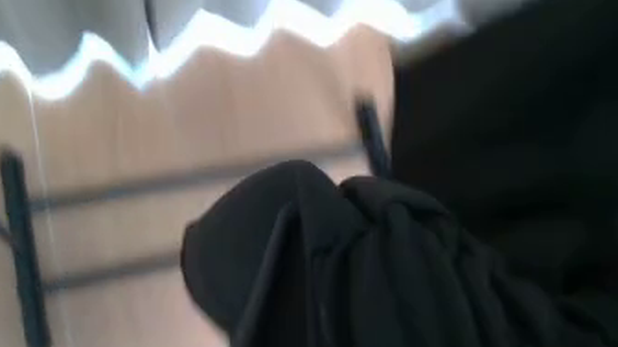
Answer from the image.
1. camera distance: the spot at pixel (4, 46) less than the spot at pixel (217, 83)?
yes
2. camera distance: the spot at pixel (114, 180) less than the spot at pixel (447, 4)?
yes
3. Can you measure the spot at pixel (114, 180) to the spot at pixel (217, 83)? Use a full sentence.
As the crow flies, the spot at pixel (114, 180) to the spot at pixel (217, 83) is 0.31 m.
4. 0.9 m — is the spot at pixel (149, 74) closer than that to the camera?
no
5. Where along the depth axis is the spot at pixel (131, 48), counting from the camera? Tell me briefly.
The spot at pixel (131, 48) sits 1.22 m from the camera.
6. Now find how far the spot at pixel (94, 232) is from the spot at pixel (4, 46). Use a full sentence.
The spot at pixel (4, 46) and the spot at pixel (94, 232) sit about 0.38 m from each other.
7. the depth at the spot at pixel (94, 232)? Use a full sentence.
Along the camera's viewing axis, the spot at pixel (94, 232) is 1.20 m out.
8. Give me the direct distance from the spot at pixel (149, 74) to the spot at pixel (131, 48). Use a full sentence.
The vector from the spot at pixel (149, 74) to the spot at pixel (131, 48) has a length of 0.11 m.
